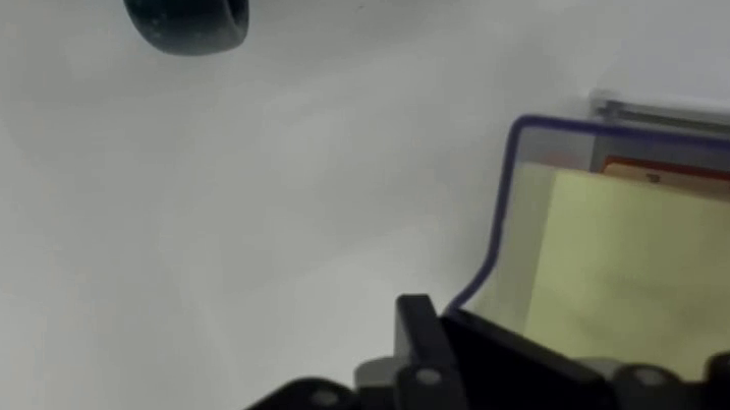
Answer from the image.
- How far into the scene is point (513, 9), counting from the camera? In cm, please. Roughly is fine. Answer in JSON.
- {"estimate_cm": 26}
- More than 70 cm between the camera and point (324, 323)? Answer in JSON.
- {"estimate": false}
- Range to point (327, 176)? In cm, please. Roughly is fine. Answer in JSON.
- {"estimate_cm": 27}
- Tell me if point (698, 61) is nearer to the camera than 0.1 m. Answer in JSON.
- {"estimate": false}
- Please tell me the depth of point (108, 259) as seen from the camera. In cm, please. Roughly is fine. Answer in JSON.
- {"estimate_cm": 28}
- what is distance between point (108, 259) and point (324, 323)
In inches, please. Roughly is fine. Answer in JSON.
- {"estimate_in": 3}
